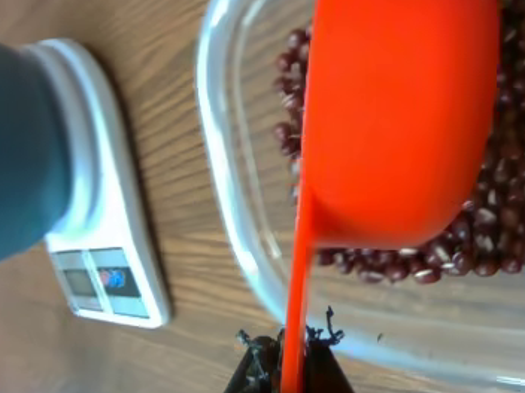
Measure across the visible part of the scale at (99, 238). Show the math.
True size: about 21.3 cm
Edges: (49, 41), (120, 324)
Size in pixels = sqrt((120 - 49)^2 + (324 - 41)^2) = 292 px
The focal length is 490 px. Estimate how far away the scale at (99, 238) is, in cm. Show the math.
Depth = focal length * true size / size in pixels = 490 * 21.3 / 292 = 35.7 cm
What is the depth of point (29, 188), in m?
0.289
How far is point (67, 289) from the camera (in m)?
0.422
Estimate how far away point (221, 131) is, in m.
0.154
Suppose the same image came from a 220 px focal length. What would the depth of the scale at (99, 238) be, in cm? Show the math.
Depth = focal length * true size / size in pixels = 220 * 21.3 / 292 = 16.0 cm
